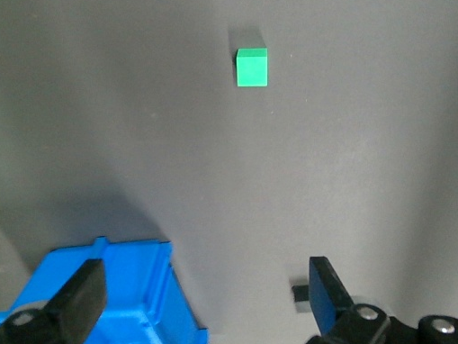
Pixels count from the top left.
Query: Compute the x-y correction (end-effector frame, no approach) needed to point the gripper at the green cube.
Result: 0.033m right and 0.142m up
Query: Is the green cube beyond where the jaws end up after a 0.1m advance along their pointing direction? True or false?
Result: true
